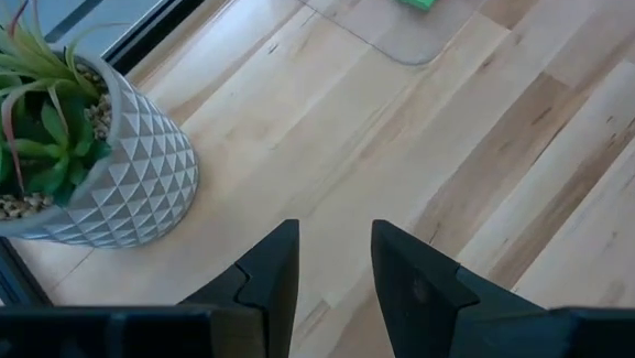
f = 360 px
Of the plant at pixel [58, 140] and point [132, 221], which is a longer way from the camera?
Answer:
point [132, 221]
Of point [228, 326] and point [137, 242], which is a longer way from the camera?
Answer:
point [137, 242]
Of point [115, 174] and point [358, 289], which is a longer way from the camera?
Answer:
point [358, 289]
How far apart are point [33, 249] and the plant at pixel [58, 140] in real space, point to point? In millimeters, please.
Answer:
Around 205 mm.
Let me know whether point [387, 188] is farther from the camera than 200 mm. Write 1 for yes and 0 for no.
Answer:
1
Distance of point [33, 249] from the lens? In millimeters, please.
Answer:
Its depth is about 334 mm.
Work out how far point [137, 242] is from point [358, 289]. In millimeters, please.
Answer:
approx 190 mm
